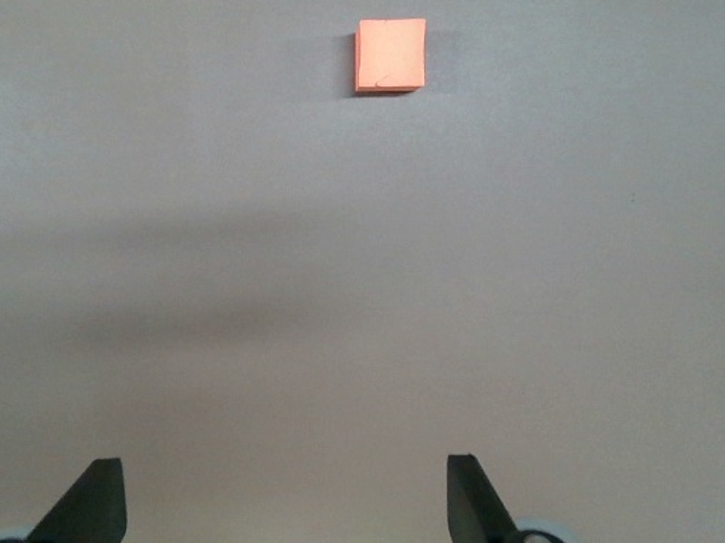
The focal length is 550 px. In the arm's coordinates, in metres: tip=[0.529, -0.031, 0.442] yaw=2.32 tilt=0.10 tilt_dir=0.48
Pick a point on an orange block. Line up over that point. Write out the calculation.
Orange block: pixel (390, 56)
Spot straight below the gripper: (318, 235)
Gap right in the picture ≈ 0.072 m
Gap up in the picture ≈ 0.179 m
Picture right, in the arm's axes = (cos(yaw), sin(yaw)) = (cos(2.32), sin(2.32)) = (-0.681, 0.732)
Picture up, in the arm's axes = (-sin(yaw), cos(yaw)) = (-0.732, -0.681)
Move = gap right × picture right + gap up × picture up = 0.072 × (-0.681, 0.732) + 0.179 × (-0.732, -0.681) = (-0.180, -0.069) m
Target = tip + move = (0.529, -0.031) + (-0.180, -0.069) = (0.349, -0.100) m
Length of the move = √((-0.180)² + (-0.069)²) = 0.193 m
Lined up before moving (within 0.02 m)? 0.193 ≥ 0.02, so no
